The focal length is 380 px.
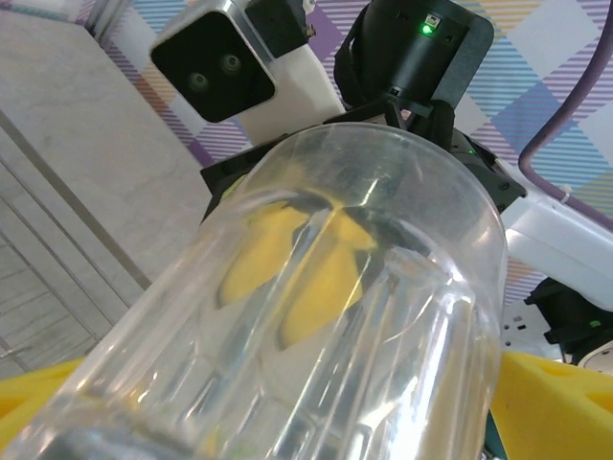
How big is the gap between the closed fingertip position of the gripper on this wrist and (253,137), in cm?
12.2

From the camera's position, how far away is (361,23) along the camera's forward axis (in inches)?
8.63

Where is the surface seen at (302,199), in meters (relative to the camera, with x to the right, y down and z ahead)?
(0.000, -0.006, 0.071)

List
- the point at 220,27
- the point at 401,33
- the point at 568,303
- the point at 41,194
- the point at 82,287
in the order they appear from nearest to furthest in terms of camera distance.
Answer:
the point at 220,27
the point at 401,33
the point at 568,303
the point at 82,287
the point at 41,194

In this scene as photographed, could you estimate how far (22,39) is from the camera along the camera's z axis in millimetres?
576

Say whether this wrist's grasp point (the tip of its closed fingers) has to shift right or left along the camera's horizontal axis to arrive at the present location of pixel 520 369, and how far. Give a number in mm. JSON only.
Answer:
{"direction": "right", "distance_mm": 46}

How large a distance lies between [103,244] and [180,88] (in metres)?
0.371

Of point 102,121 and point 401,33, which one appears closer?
point 401,33

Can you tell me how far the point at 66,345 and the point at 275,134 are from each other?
0.331m

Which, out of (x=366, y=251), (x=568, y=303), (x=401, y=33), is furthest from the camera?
(x=568, y=303)

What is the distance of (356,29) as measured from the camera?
22.4 centimetres

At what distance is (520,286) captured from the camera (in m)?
0.633

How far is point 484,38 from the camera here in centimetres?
20.4

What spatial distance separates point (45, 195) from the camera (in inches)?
17.61

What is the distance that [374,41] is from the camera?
0.210 metres

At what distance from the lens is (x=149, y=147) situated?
0.646 meters

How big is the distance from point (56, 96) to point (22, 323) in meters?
0.368

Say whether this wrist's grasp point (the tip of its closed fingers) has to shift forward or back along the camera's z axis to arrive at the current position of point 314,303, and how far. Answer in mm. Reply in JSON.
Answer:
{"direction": "back", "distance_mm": 35}

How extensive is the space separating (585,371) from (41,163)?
56.3 centimetres

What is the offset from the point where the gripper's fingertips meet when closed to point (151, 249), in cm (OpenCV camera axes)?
(-20.7, -1.0, 42.5)

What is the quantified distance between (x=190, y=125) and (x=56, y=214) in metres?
0.407

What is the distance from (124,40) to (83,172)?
0.418 m

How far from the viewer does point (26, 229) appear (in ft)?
1.337

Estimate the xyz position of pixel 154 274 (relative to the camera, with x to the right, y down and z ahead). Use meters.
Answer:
(-0.194, 0.057, 0.497)

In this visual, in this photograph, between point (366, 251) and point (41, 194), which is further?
point (41, 194)

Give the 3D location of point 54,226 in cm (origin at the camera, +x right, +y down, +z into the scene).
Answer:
(-28.7, -0.5, 43.3)

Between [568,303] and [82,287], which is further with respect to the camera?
[82,287]
